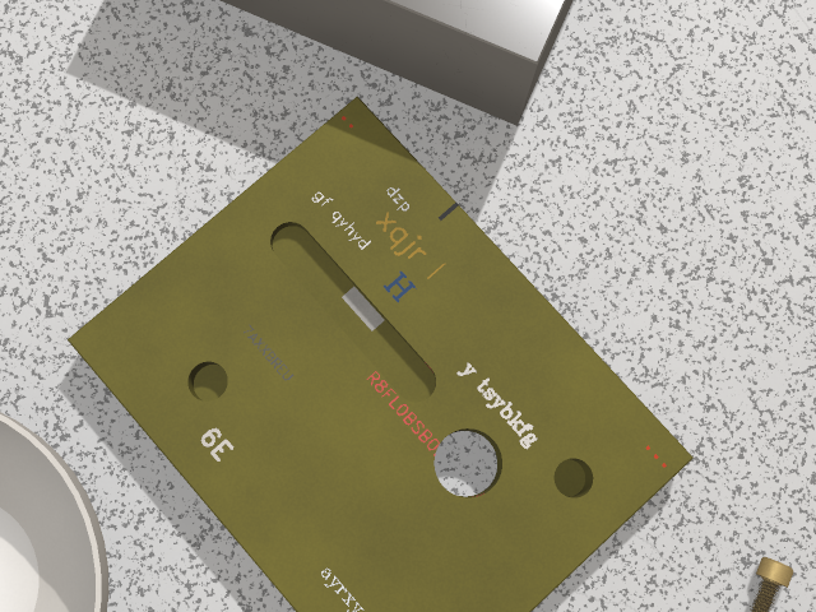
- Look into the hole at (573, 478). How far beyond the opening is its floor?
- 1.2 centimeters
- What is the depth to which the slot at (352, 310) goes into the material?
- 0.5 centimeters
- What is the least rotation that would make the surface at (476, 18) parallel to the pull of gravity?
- 90°
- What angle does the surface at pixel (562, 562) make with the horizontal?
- 0°
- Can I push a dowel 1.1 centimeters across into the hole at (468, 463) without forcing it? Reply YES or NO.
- YES
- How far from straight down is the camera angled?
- 10°
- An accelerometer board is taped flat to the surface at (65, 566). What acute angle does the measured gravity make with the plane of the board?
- 58°
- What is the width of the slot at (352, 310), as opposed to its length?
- 1.2 centimeters
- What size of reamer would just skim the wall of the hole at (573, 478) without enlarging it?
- 1.1 centimeters
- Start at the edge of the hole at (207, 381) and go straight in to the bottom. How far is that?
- 0.8 centimeters
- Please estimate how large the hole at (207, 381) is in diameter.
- 1.2 centimeters
